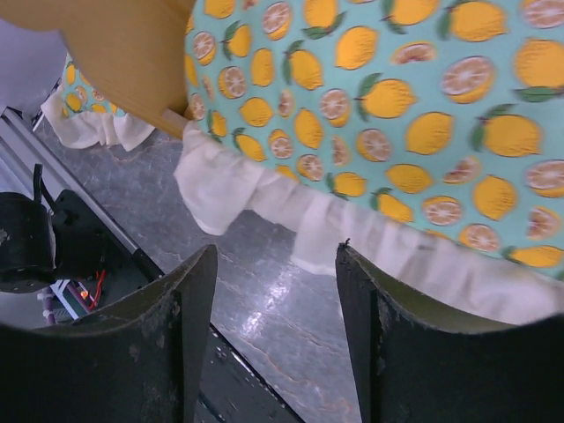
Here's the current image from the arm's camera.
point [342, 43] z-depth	7.0 in
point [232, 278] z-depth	14.3 in
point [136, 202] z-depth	16.7 in
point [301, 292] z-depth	13.2 in
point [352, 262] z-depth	4.9 in
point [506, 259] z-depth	7.5 in
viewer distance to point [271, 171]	9.6 in
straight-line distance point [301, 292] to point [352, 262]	8.7 in
